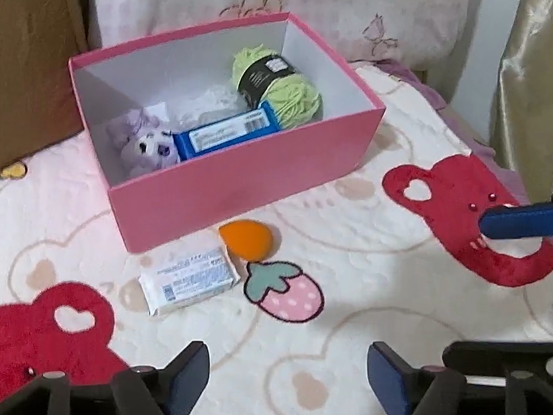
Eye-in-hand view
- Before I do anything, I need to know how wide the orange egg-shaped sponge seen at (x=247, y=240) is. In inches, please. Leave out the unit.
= 2.0
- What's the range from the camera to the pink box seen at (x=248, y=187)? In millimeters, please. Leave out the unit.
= 385
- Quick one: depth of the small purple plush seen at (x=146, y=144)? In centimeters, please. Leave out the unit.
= 39.4
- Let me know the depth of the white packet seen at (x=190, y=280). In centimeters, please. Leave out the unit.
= 35.7
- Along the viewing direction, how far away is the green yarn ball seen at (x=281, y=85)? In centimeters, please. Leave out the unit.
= 42.7
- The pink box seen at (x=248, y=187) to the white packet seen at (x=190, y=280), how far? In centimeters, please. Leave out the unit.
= 10.5
